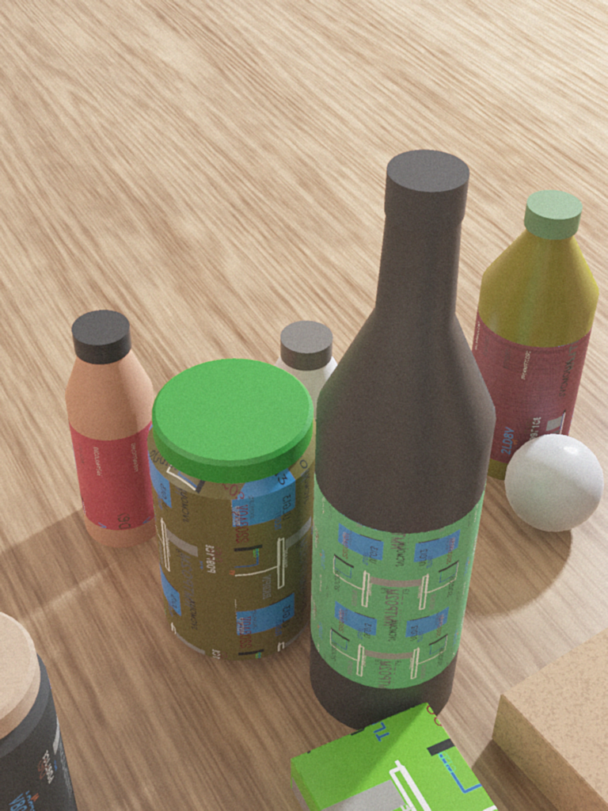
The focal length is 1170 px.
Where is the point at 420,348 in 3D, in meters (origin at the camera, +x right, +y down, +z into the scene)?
(0.045, -0.022, 0.453)

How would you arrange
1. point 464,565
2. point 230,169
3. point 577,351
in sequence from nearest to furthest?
point 464,565, point 577,351, point 230,169

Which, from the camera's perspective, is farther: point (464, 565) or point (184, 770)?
point (184, 770)

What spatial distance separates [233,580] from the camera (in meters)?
0.575

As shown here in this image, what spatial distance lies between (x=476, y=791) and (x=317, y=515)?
0.487 feet

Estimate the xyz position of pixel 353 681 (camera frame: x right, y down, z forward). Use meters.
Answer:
(0.024, 0.134, 0.569)

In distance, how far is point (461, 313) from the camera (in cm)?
85.9

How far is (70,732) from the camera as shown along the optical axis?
59.1 centimetres

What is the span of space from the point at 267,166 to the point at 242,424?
51.4cm

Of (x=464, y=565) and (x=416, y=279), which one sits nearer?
(x=416, y=279)

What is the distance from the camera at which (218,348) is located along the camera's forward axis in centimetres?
82.5

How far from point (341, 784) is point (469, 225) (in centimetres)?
53.0

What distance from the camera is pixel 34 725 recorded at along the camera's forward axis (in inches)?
17.95

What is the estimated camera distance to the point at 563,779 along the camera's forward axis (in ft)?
1.793

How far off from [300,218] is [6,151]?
0.277 meters

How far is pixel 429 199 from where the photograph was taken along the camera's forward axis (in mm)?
412

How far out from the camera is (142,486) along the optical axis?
0.659m
